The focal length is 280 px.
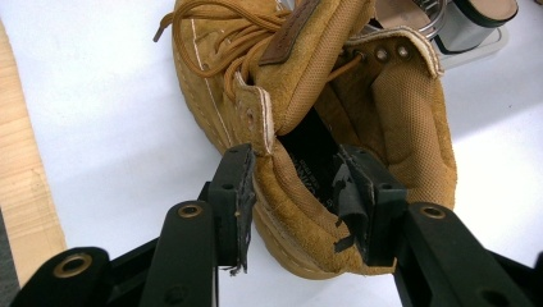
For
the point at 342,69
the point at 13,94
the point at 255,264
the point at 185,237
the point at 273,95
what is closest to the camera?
the point at 185,237

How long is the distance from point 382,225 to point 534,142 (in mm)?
352

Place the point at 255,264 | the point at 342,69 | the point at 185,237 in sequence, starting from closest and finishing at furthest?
the point at 185,237 < the point at 342,69 < the point at 255,264

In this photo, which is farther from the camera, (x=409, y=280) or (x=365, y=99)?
(x=365, y=99)

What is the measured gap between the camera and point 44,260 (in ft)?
0.76

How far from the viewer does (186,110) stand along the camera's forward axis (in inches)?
10.22

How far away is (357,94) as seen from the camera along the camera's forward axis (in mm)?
180

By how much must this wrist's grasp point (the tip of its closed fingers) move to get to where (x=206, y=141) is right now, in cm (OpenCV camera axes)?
(-6.9, -1.9, 14.2)

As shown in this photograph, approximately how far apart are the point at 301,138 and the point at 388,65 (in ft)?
0.29

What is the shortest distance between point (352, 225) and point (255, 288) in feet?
0.58

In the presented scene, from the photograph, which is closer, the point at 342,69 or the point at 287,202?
the point at 287,202

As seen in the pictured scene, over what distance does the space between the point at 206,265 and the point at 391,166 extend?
12.7 centimetres

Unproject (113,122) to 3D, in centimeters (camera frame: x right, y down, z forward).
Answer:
(-14.2, -2.8, 24.8)

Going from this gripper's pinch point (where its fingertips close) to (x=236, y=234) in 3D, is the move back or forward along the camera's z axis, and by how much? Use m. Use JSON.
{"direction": "back", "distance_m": 0.038}

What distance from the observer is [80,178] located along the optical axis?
23.4 cm

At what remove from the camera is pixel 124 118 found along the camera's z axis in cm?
25.0

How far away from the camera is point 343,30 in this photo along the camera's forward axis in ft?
0.35

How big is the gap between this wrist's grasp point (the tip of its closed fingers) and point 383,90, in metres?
0.07

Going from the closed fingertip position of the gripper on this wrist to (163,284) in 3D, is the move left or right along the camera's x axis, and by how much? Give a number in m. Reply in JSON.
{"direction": "left", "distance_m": 0.029}

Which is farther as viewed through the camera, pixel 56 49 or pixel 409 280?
pixel 56 49

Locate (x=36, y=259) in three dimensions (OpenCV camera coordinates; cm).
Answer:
(-19.6, 8.8, 23.0)

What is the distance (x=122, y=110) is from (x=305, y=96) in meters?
0.21

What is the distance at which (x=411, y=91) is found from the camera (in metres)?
0.13

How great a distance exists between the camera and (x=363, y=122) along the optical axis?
185 mm

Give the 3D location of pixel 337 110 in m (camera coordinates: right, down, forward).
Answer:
(0.049, -0.032, 0.207)

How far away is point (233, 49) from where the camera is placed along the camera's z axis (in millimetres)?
174
